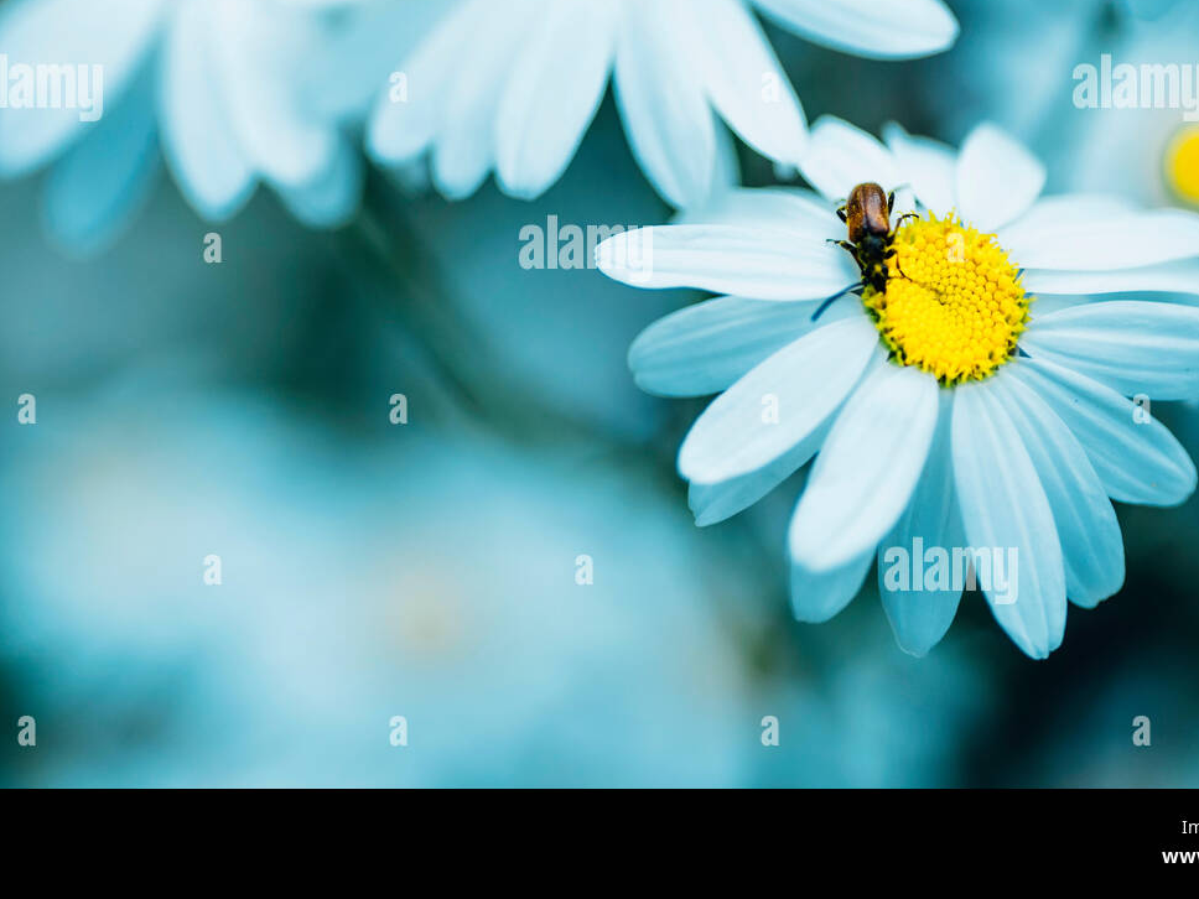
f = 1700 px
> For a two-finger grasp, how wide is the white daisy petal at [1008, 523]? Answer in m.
0.005
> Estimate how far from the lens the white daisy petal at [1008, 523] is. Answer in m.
0.101
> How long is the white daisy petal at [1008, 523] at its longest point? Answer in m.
0.017
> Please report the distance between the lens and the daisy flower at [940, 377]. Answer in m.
0.103
